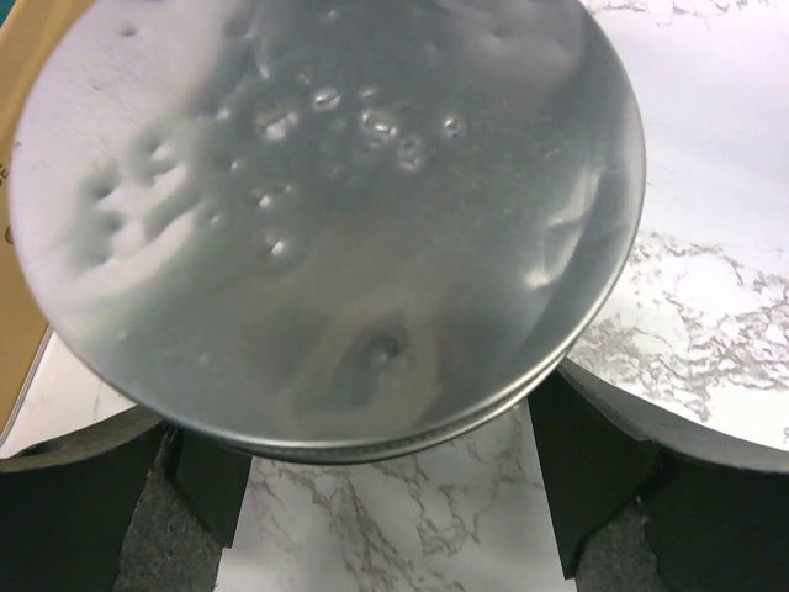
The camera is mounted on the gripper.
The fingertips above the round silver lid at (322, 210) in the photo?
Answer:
no
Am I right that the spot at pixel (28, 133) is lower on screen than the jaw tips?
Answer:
no
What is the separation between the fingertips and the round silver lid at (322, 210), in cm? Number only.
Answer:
9.4
